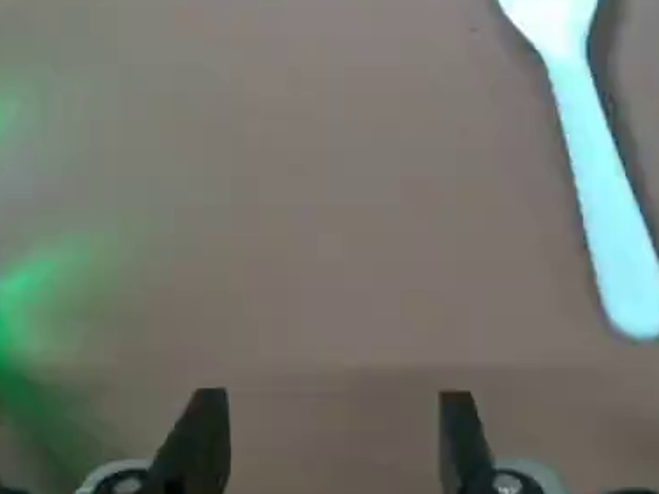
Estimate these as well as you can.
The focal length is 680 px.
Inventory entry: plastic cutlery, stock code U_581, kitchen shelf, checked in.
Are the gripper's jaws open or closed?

Open

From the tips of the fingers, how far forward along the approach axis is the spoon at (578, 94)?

6.6 cm

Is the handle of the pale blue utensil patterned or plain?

Plain, no visible pattern

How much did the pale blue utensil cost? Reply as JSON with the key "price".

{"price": "can't tell from the photo"}

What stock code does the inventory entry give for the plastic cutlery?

U_581

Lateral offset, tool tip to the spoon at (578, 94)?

Right by 7.2 cm

